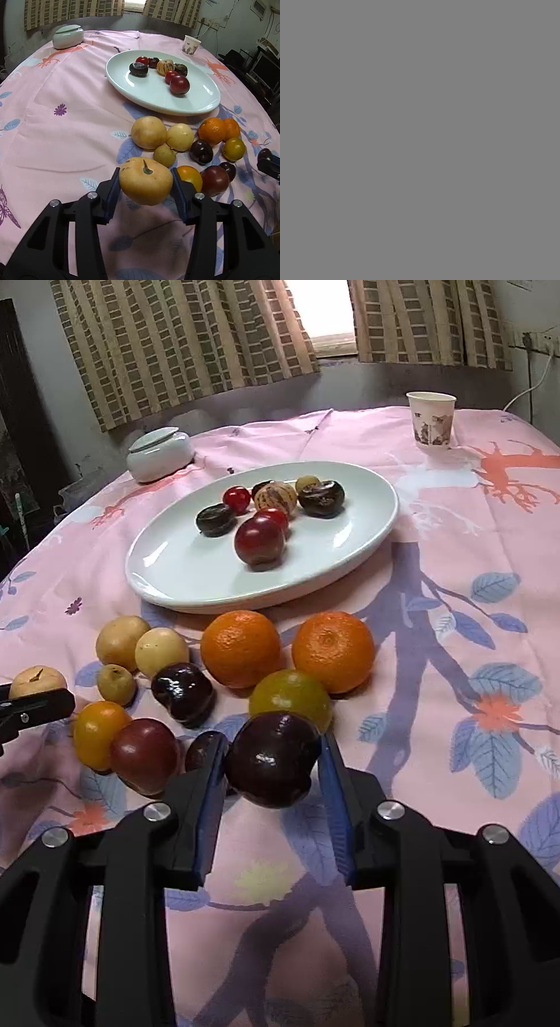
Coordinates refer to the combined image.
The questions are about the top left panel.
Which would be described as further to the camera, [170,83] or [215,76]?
[215,76]

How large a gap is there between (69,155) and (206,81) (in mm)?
337

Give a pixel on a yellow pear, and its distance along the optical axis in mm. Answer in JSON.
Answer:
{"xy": [145, 180], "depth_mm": 94}

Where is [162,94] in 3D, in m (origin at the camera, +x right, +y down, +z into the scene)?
(0.044, -0.088, 0.243)

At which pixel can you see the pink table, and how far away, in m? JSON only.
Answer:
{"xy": [48, 139], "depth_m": 0.157}

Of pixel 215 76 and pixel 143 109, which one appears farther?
pixel 215 76

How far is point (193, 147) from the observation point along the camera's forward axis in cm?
16.6

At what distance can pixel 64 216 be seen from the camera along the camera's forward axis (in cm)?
6.4

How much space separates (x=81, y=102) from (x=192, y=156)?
0.196m

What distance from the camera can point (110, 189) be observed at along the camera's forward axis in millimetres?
87

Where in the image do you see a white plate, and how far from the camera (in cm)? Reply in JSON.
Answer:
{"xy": [188, 101], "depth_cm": 24.3}

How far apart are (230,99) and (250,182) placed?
24.0cm

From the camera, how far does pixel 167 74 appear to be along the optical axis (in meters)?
0.251

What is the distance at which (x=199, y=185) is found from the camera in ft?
0.414

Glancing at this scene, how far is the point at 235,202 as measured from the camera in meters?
0.061

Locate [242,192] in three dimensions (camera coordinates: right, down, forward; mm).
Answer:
(159, 84, 150)

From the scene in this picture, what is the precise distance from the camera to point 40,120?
0.172 meters

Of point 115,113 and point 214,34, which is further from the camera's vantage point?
point 214,34

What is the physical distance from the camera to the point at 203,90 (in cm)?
27.7

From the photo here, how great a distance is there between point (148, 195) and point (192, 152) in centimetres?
10.1
